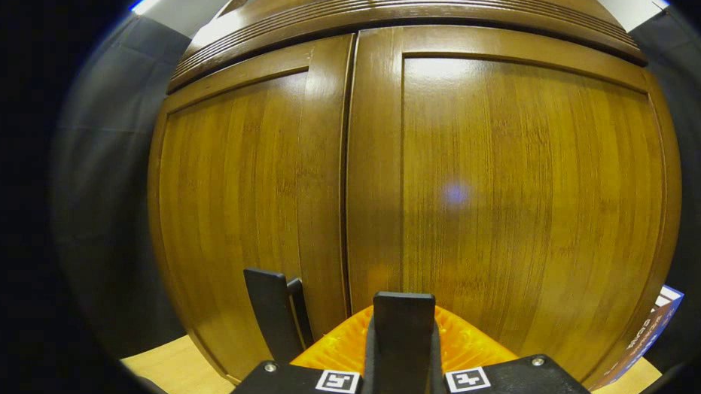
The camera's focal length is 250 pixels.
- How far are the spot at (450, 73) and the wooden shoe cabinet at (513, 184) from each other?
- Approximately 9.8 centimetres
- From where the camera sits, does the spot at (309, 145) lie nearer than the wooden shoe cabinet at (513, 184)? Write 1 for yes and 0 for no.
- 0
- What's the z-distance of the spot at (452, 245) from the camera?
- Approximately 14.4 centimetres
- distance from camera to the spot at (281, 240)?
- Approximately 19.2 centimetres
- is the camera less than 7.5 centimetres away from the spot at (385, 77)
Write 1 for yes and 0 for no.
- 0
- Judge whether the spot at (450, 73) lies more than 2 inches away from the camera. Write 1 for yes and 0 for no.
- 1
